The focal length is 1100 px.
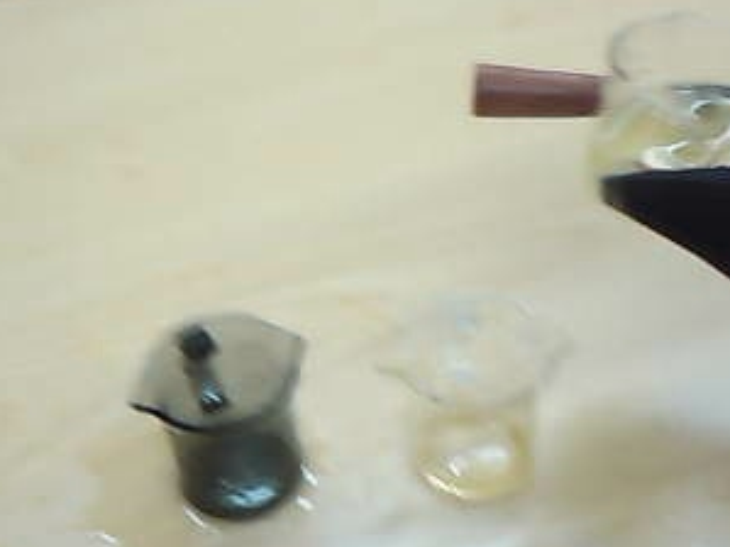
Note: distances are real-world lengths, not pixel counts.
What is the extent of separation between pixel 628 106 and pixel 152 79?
0.354 meters

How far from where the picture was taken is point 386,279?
0.527m

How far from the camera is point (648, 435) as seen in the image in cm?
45.5

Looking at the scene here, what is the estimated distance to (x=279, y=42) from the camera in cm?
68.0

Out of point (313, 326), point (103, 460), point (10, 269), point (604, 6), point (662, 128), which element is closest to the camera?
point (662, 128)

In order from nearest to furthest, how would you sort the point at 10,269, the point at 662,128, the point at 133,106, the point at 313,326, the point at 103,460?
the point at 662,128 < the point at 103,460 < the point at 313,326 < the point at 10,269 < the point at 133,106

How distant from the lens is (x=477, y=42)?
0.670 metres

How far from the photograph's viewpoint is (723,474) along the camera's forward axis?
1.444 feet

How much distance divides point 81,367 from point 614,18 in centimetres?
38.7

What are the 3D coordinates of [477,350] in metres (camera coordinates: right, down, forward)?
(0.050, 0.034, 0.492)

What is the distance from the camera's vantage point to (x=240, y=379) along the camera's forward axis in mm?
417

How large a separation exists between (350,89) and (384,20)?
0.075 metres

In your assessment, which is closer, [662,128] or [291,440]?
[662,128]

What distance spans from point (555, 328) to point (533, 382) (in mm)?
35

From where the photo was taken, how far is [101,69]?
67.0 cm

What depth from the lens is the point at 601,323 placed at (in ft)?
1.642

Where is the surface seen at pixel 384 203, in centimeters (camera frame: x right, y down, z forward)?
(1.0, -3.6, 56.8)

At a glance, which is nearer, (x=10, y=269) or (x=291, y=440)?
(x=291, y=440)

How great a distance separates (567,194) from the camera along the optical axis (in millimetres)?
566

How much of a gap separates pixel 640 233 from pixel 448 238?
93mm

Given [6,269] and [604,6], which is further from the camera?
[604,6]

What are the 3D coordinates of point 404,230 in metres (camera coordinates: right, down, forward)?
(0.019, -0.021, 0.551)

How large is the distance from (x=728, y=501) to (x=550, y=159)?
0.219 meters
